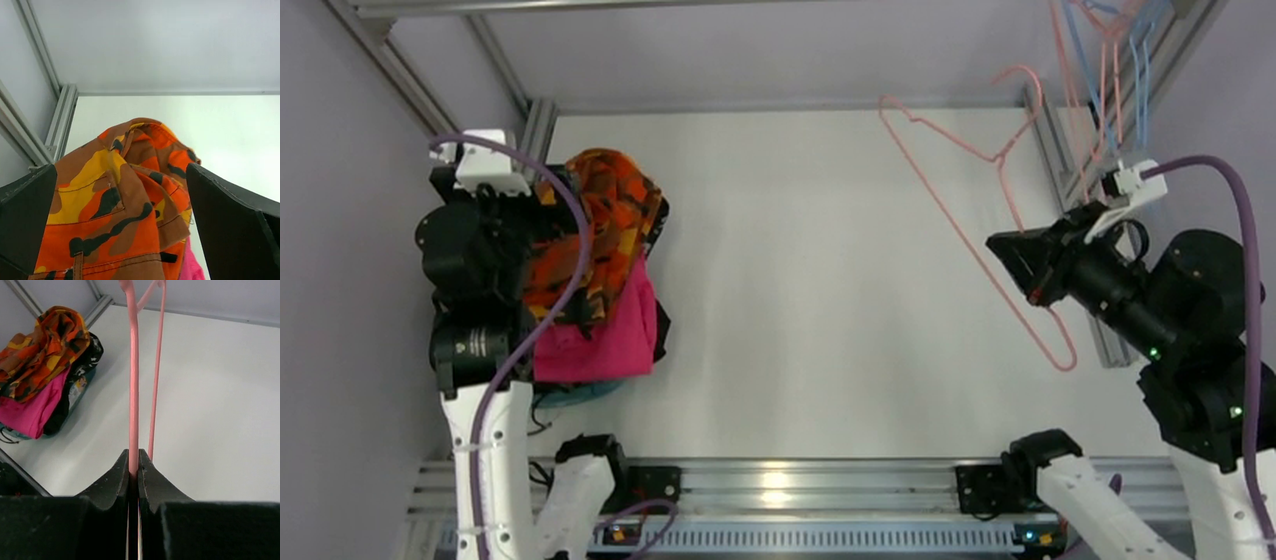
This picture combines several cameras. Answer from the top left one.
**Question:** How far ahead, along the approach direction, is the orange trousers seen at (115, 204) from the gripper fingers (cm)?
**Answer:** 4cm

